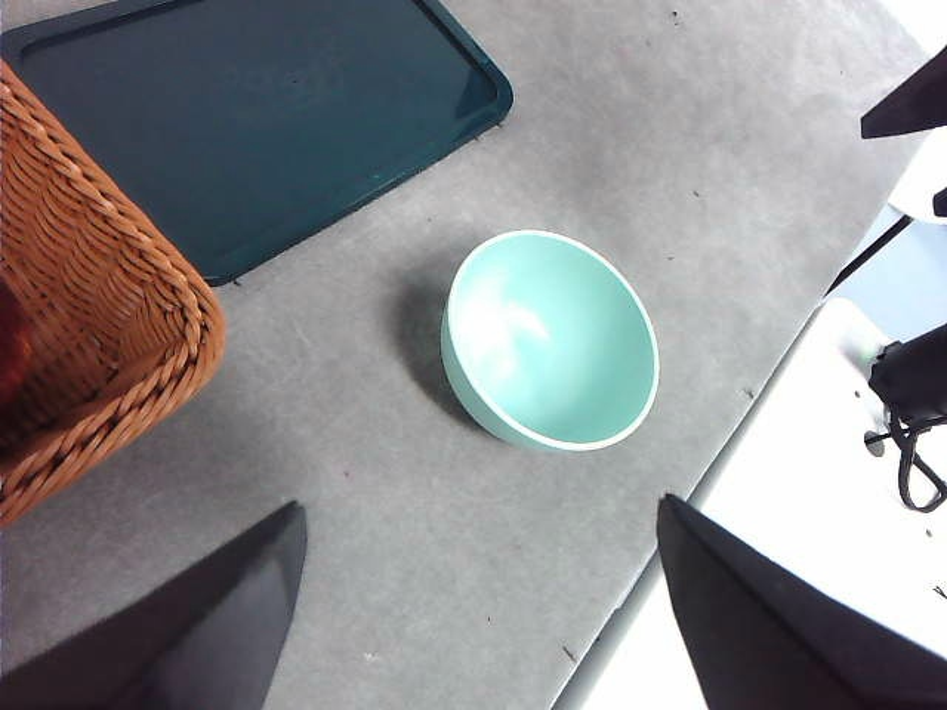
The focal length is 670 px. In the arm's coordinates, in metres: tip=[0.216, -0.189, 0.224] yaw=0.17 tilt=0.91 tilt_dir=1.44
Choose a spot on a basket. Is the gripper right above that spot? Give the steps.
Basket: at (89, 296)
Spot straight below the gripper: (325, 636)
Gap right in the image: about -0.116 m
Gap up in the image: about 0.126 m
Image right, in the arm's axes = (cos(yaw), sin(yaw)) = (cos(0.17), sin(0.17)) = (0.986, 0.169)
Image up, in the arm's axes = (-sin(yaw), cos(yaw)) = (-0.169, 0.986)
Move = gap right * image right + gap up * image up = -0.116 * (0.986, 0.169) + 0.126 * (-0.169, 0.986) = (-0.136, 0.105) m
New position = tip + move = (0.216, -0.189) + (-0.136, 0.105) = (0.080, -0.084) m
Distance to move = sqrt((-0.136)^2 + 0.105^2) = 0.172 m
Lined up (within 0.02 m)? 0.172 >= 0.02, so no
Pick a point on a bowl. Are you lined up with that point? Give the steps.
Bowl: at (551, 337)
Spot straight below the gripper: (325, 636)
Gap right in the image: about 0.114 m
Gap up in the image: about 0.169 m
Image right, in the arm's axes = (cos(yaw), sin(yaw)) = (cos(0.17), sin(0.17)) = (0.986, 0.169)
Image up, in the arm's axes = (-sin(yaw), cos(yaw)) = (-0.169, 0.986)
Move = gap right * image right + gap up * image up = 0.114 * (0.986, 0.169) + 0.169 * (-0.169, 0.986) = (0.084, 0.186) m
New position = tip + move = (0.216, -0.189) + (0.084, 0.186) = (0.300, -0.003) m
Distance to move = sqrt(0.084^2 + 0.186^2) = 0.204 m
Lined up (within 0.02 m)? 0.204 >= 0.02, so no
